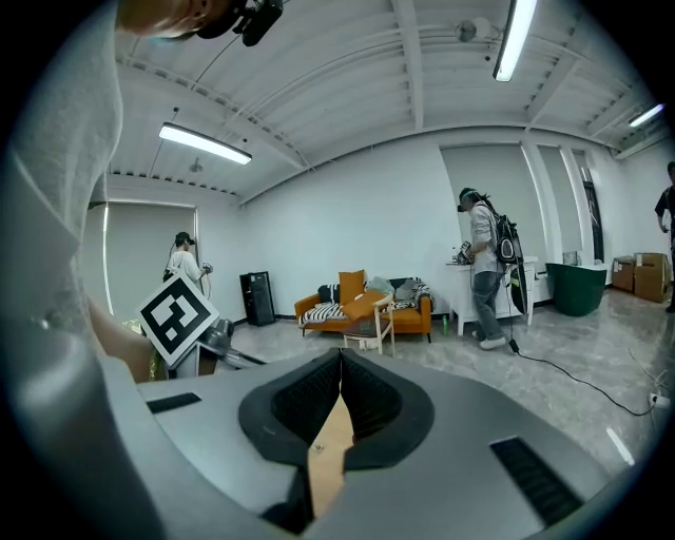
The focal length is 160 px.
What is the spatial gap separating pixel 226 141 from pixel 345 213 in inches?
81.04

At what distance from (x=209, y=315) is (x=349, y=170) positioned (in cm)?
272.6

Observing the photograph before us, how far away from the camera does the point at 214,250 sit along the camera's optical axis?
2669mm

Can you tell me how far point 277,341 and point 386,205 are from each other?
2.52 m

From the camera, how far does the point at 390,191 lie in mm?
2078

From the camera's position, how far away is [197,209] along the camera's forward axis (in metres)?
2.34

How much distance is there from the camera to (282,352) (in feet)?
5.88

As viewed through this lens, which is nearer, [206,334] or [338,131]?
[206,334]

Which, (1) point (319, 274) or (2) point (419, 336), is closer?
(2) point (419, 336)

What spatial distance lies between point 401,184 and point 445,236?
3.142 ft

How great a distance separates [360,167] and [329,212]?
2.850 feet

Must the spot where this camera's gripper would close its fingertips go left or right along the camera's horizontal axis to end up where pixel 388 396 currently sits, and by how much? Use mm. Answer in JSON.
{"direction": "right", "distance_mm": 31}

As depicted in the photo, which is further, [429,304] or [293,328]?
[293,328]

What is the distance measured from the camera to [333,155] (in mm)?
2217

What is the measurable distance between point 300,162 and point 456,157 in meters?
2.43

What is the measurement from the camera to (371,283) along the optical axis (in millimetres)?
2161

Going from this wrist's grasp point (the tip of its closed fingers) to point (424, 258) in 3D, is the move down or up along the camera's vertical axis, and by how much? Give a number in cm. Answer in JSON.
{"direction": "up", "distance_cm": 22.1}

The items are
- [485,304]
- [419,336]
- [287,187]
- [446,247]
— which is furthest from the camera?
[287,187]

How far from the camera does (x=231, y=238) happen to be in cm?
300.9

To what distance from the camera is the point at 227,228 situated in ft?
9.61

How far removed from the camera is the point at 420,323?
1487 mm

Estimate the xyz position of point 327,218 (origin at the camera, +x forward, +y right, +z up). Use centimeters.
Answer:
(249.5, -21.4, 85.1)

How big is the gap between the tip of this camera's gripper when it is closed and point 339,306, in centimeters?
212.1

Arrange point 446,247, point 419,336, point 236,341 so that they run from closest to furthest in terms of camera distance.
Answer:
point 419,336, point 446,247, point 236,341

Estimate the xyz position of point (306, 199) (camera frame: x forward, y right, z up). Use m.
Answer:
(2.615, -0.602, 1.256)

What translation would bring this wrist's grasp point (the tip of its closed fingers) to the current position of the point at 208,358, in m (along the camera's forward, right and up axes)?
(0.003, -0.114, -0.027)

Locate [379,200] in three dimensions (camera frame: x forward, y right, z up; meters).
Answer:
(2.159, 0.558, 1.023)
